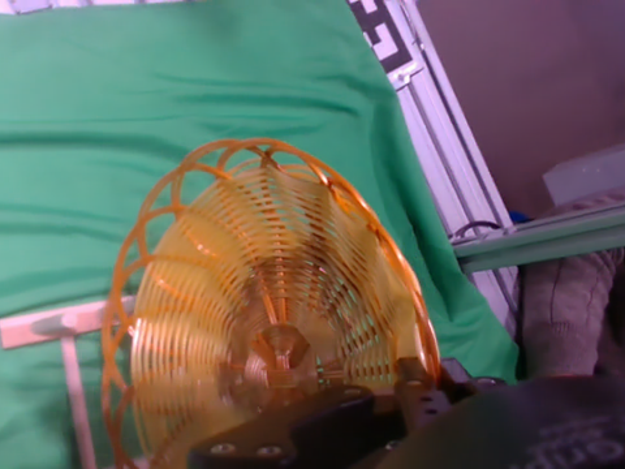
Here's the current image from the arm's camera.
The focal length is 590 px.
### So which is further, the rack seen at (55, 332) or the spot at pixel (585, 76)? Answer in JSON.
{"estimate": "spot at pixel (585, 76)"}

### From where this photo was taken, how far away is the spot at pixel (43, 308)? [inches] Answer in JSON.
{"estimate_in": 16.4}

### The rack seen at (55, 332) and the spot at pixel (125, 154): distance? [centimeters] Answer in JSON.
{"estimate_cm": 14.6}

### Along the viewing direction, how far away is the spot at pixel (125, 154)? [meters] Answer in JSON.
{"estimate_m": 0.469}

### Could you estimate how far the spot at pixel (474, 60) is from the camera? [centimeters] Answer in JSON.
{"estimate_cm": 179.5}

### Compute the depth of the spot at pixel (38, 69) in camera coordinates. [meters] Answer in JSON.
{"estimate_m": 0.443}

